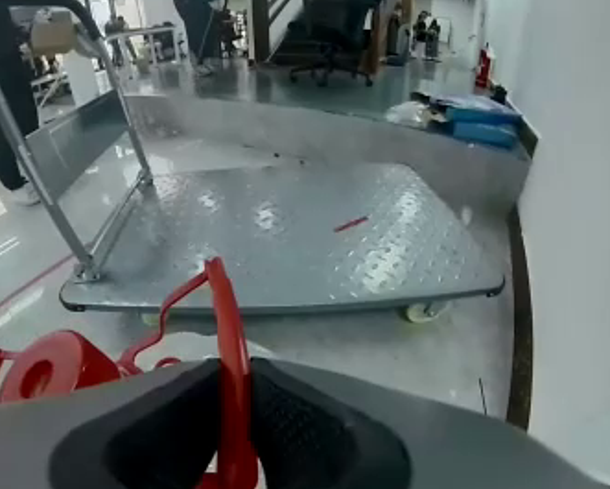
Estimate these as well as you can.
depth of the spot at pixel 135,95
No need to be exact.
75 inches
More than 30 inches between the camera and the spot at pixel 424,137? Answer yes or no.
yes
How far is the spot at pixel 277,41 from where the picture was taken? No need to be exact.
119 inches
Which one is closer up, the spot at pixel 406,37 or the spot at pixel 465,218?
the spot at pixel 465,218
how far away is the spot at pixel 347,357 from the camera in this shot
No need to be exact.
26 inches
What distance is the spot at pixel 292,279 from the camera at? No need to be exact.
24 inches
